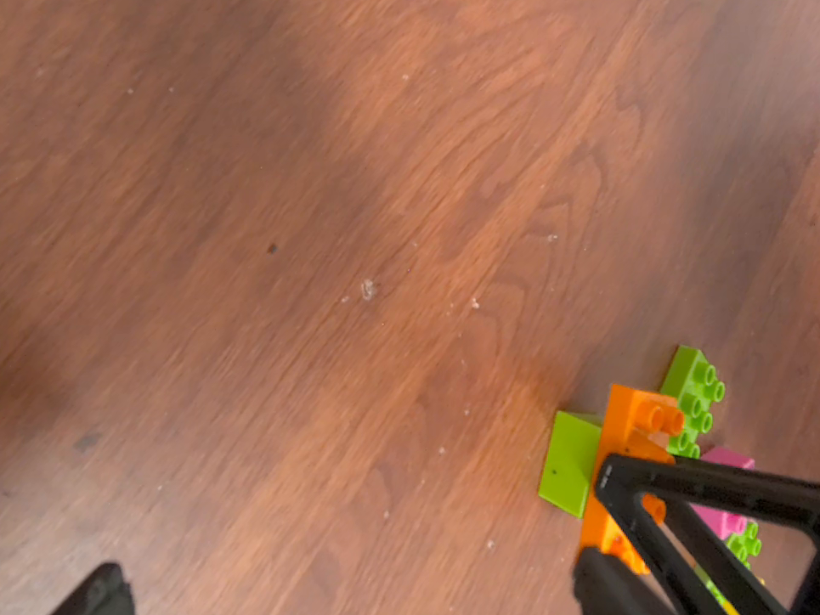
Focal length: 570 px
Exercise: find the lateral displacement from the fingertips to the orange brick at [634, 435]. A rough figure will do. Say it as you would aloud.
Right: ten centimetres.

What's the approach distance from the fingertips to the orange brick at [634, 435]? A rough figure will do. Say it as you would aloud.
Nine centimetres.

